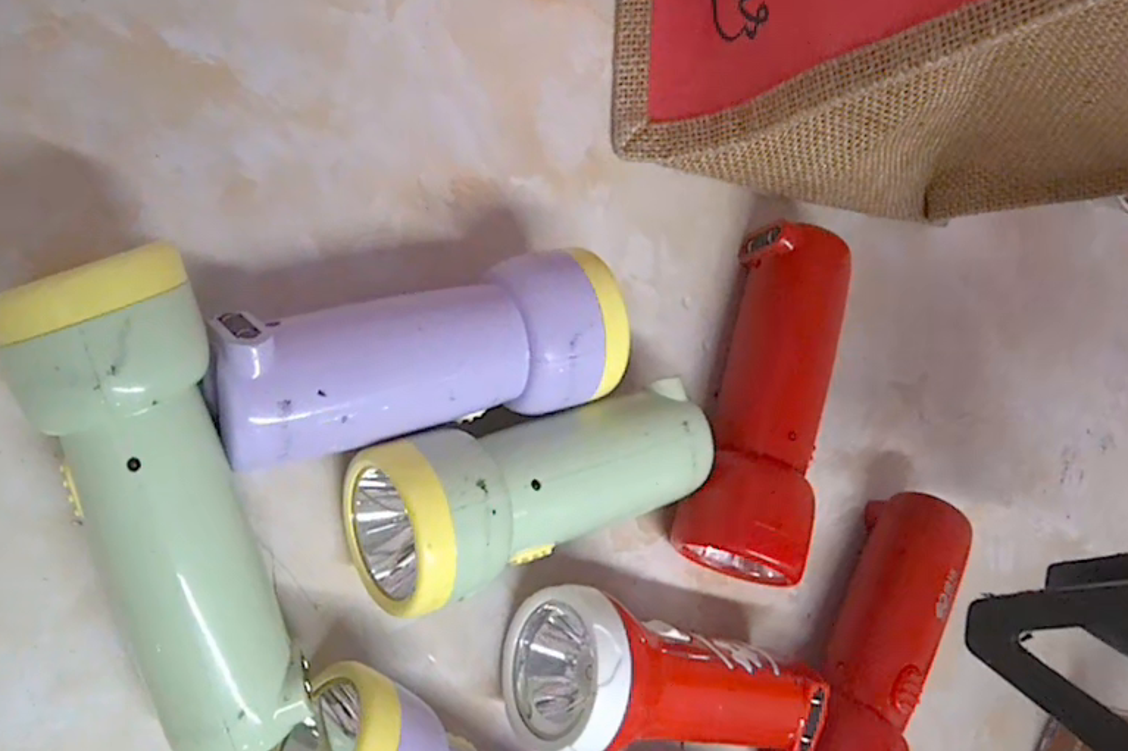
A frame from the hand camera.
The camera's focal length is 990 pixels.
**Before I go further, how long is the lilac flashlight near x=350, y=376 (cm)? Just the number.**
12.0

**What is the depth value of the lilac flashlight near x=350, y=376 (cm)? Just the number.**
25.5

